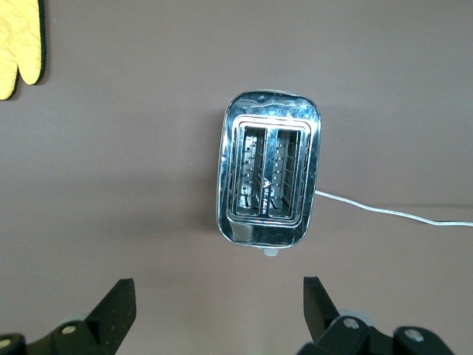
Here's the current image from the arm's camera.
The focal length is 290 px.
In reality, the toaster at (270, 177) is 0.15 meters wide.
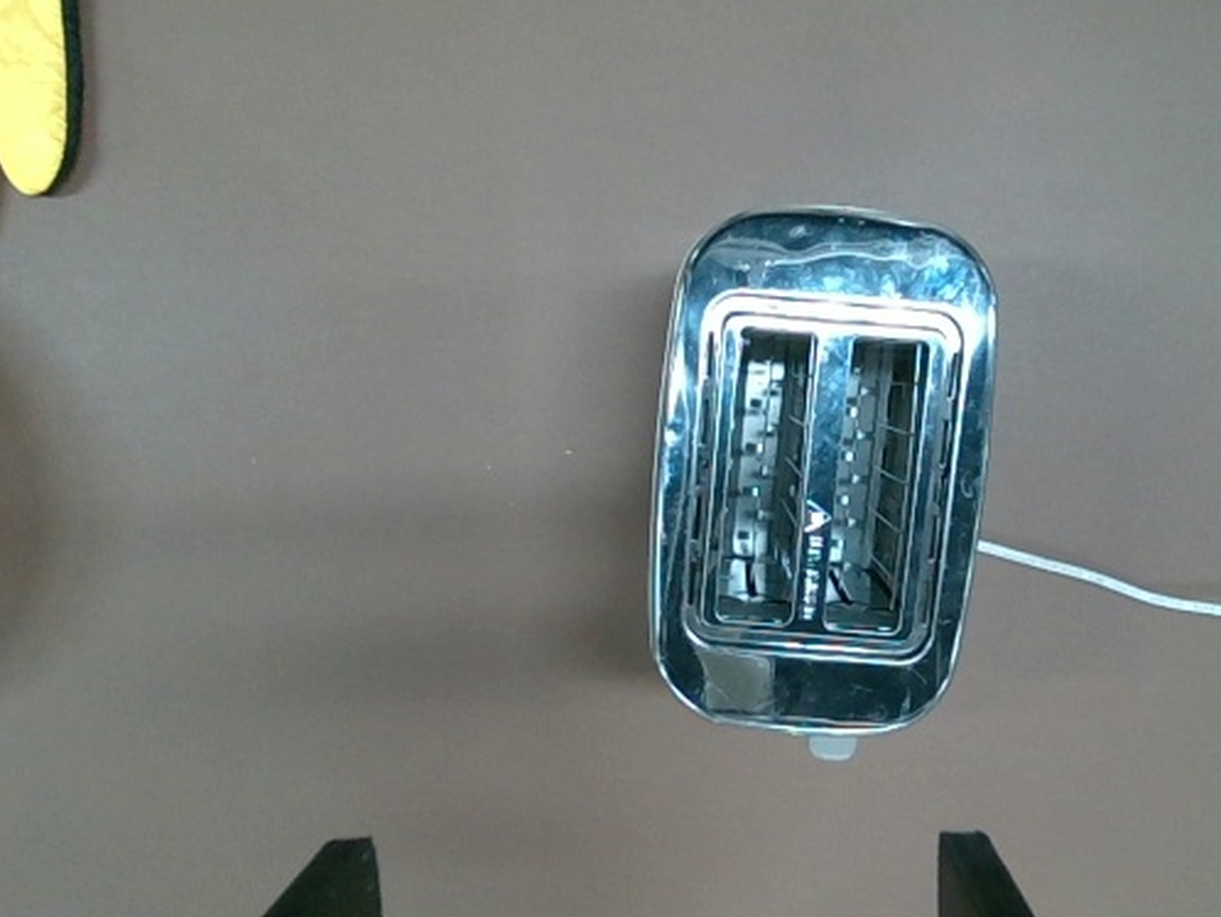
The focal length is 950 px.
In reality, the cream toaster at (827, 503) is 0.16 meters wide.
